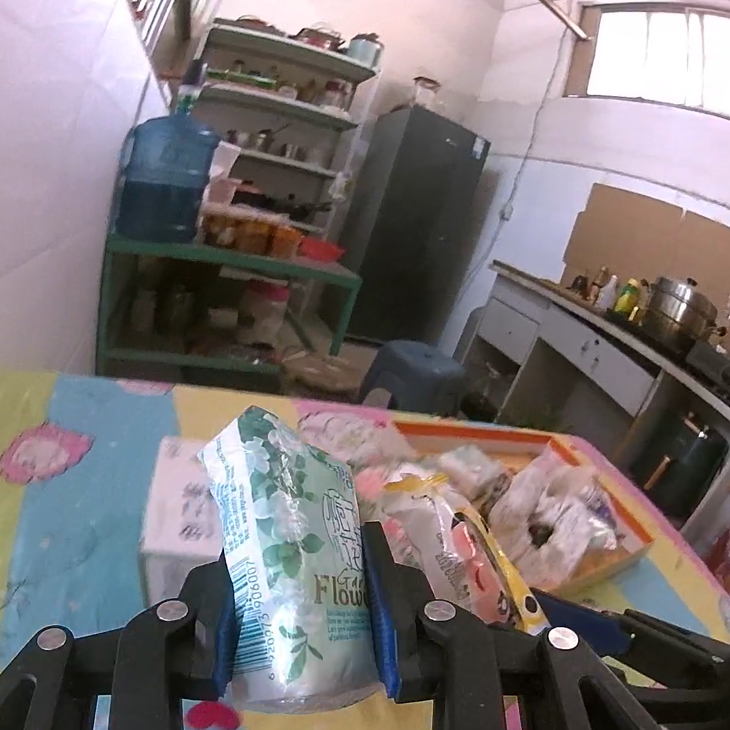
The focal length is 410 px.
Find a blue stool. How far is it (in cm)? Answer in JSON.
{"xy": [422, 380], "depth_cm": 120.8}
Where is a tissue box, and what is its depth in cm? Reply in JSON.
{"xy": [183, 530], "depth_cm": 18.4}
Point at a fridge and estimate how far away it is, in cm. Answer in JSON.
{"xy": [408, 215], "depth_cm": 207.6}
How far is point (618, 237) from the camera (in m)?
1.332
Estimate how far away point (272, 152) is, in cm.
207.5
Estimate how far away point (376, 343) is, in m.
2.526
